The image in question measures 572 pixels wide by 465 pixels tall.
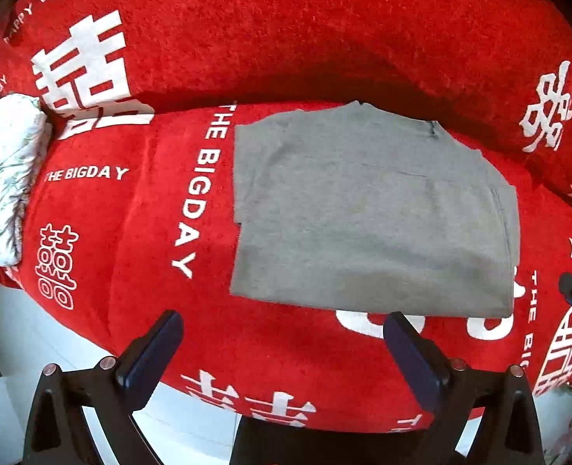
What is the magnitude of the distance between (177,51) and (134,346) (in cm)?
40.8

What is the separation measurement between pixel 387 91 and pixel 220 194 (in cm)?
29.2

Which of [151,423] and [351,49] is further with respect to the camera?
[151,423]

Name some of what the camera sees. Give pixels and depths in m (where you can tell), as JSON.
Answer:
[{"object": "grey garment", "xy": [372, 219], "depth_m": 0.297}, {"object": "pale floor", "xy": [19, 328]}, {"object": "red sofa seat", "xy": [155, 219], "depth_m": 0.337}]

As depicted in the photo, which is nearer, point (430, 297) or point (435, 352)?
point (435, 352)

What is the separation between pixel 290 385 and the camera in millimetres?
275

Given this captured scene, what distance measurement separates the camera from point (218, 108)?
38.6 centimetres

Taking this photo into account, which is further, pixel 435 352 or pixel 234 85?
pixel 234 85

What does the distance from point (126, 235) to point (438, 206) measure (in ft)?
1.629

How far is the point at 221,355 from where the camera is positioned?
0.938ft

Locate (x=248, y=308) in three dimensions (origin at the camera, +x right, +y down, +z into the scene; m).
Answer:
(-0.048, 0.096, 0.291)

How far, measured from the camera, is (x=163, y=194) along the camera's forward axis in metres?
0.346

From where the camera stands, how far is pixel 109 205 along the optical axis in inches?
14.38

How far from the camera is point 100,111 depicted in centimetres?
41.3

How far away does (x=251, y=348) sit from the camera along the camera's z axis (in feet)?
0.928

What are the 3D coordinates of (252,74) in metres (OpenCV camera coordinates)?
(-0.048, -0.237, 0.303)

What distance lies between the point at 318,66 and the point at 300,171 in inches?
6.20

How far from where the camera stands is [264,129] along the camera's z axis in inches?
13.45
